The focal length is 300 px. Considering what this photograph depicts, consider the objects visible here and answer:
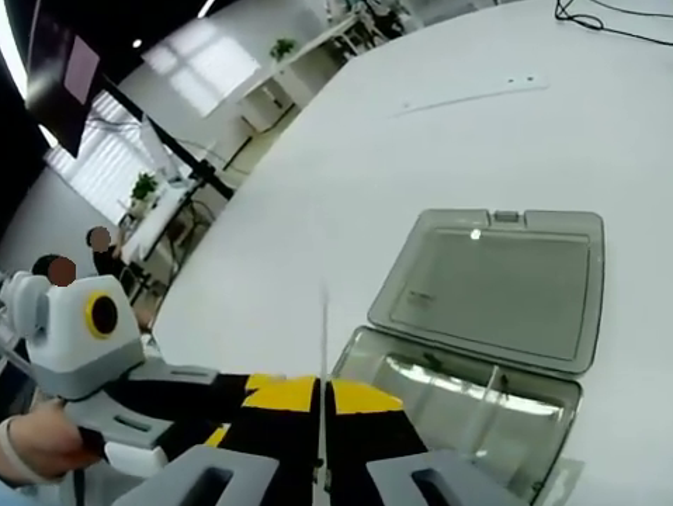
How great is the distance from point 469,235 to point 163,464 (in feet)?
0.812

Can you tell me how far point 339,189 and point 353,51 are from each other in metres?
3.763

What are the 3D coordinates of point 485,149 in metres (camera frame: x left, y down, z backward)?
(-0.173, -0.118, -0.299)

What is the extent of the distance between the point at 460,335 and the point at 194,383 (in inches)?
6.65

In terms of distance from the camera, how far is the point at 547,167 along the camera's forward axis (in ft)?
0.757

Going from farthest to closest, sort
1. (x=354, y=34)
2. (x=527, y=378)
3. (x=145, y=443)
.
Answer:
1. (x=354, y=34)
2. (x=527, y=378)
3. (x=145, y=443)

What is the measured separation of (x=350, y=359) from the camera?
20.6 centimetres

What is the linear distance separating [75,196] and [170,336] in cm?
465.5

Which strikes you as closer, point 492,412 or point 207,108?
point 492,412

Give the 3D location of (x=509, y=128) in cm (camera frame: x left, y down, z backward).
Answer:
(-20.9, -14.7, -29.1)

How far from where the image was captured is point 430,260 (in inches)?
9.15

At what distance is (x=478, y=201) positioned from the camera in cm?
26.6

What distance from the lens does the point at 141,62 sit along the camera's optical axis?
3.338 metres

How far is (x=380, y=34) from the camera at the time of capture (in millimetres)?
3017

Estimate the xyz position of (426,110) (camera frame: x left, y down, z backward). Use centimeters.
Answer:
(-14.8, -22.9, -42.8)

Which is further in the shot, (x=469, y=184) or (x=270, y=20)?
(x=270, y=20)

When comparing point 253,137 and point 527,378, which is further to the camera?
point 253,137

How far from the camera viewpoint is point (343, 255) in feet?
1.129

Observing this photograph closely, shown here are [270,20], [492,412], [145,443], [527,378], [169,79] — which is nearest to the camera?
[145,443]

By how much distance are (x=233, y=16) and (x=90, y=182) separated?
3873 millimetres

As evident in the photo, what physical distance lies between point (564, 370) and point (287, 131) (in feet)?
2.914

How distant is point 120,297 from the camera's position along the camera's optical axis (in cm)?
14.9

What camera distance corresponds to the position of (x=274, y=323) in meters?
0.345
